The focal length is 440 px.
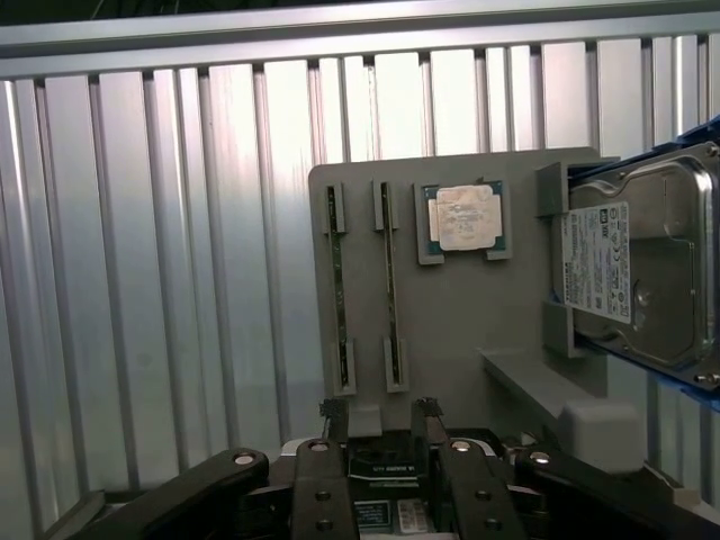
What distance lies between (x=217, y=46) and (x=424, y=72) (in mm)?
150

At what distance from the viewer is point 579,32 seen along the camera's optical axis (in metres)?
0.313

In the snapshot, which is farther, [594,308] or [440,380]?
[440,380]

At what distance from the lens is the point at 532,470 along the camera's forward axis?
97mm

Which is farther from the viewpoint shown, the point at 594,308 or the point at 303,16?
the point at 303,16

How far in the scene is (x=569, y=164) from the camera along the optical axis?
0.274 meters

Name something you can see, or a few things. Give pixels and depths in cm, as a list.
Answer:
- ribbed aluminium table (170, 282): 32.6 cm
- hard drive (642, 270): 21.0 cm
- grey holder tray (450, 326): 31.9 cm
- square silver processor (466, 216): 30.1 cm
- ram (335, 282): 30.9 cm

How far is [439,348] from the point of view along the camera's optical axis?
1.049 feet

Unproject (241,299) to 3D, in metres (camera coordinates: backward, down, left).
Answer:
(-0.326, 0.018, 0.086)

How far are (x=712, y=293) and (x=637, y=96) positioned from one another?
0.678 ft

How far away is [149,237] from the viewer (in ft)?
1.062

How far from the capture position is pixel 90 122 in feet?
1.048

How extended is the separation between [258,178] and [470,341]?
7.63 inches

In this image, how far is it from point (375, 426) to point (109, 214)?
24.5 cm

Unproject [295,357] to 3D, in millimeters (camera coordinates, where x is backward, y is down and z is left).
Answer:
(-327, 60, 47)

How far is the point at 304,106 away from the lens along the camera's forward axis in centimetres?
31.8

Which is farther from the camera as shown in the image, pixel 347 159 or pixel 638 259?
pixel 347 159

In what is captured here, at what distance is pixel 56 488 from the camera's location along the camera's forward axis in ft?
1.106
